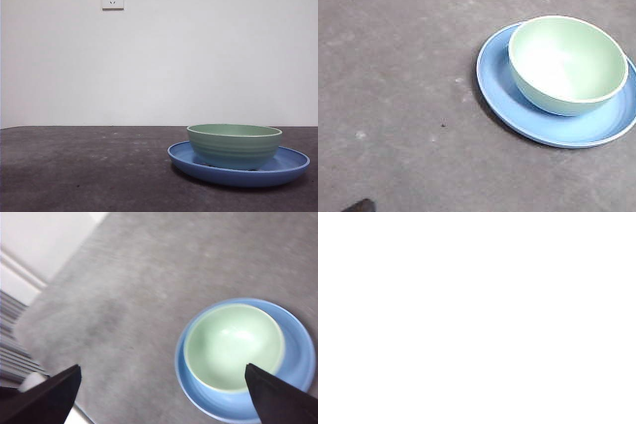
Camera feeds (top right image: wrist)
The blue plate at (x=496, y=82) sits on which side of the fingers, left or right?
[A] right
[B] left
-> B
Forward gap along the tool axis between gripper tips and the blue plate at (x=496, y=82)?
[A] 0.97 m
[B] 0.61 m
[C] 0.38 m
-> C
